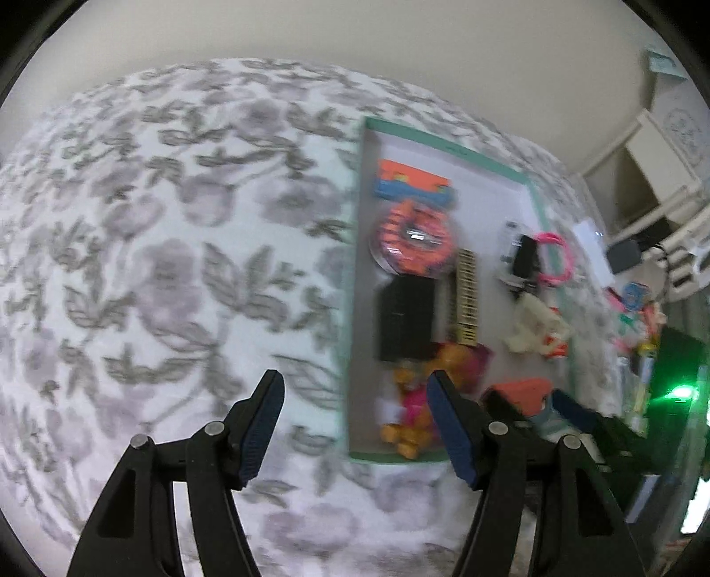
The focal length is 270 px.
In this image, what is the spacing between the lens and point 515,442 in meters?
0.066

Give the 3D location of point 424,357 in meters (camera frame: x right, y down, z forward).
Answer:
(0.041, 0.031, 0.153)

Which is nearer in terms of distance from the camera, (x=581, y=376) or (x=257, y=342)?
(x=257, y=342)

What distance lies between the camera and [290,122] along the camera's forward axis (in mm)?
243

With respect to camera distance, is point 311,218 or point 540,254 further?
point 540,254

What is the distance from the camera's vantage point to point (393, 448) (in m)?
0.168

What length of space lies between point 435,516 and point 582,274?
0.371m

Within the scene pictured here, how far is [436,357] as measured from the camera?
0.519 feet

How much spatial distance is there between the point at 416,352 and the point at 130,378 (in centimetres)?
19.7

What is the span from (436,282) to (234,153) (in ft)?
0.714

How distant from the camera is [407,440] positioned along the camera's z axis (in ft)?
0.474

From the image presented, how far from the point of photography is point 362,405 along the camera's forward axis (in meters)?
0.175

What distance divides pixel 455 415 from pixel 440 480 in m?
0.131

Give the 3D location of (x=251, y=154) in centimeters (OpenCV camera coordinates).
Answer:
(-9.8, -14.4, 21.9)

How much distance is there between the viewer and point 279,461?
0.499 ft

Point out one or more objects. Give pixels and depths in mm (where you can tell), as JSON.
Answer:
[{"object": "floral cloth", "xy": [155, 266], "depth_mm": 168}, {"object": "tray", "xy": [356, 311]}]

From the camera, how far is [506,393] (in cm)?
17.9

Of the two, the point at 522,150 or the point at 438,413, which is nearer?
the point at 438,413
